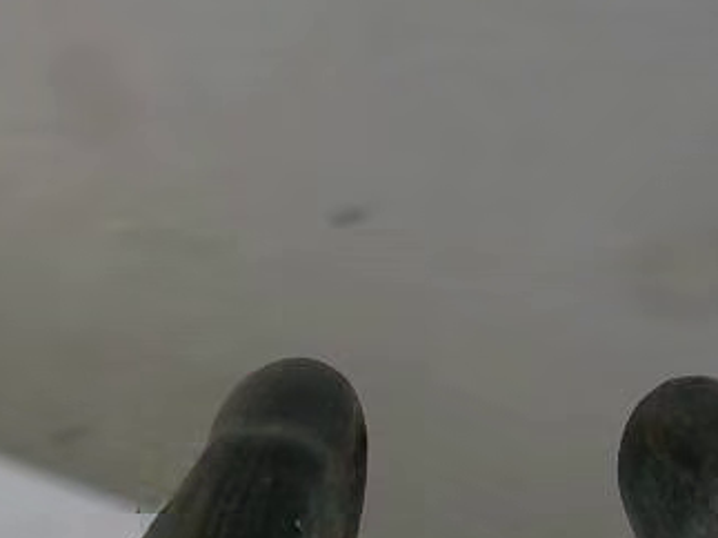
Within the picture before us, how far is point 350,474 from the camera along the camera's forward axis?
0.09 meters

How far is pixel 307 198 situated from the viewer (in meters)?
0.45

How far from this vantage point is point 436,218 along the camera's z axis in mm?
416

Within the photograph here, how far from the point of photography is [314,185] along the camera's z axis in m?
0.44

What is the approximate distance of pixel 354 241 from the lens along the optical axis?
0.44 metres

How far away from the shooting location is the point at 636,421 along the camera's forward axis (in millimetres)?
97
